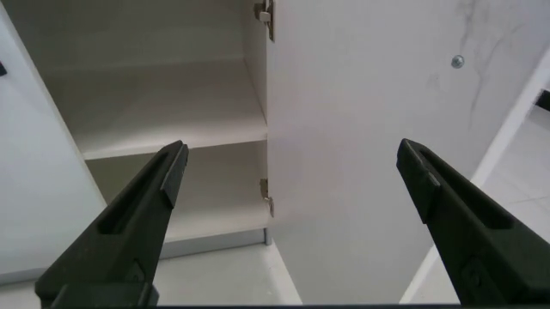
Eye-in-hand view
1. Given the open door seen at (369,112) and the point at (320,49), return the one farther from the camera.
point at (320,49)
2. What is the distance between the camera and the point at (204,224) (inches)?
28.3
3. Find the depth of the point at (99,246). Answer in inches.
3.0
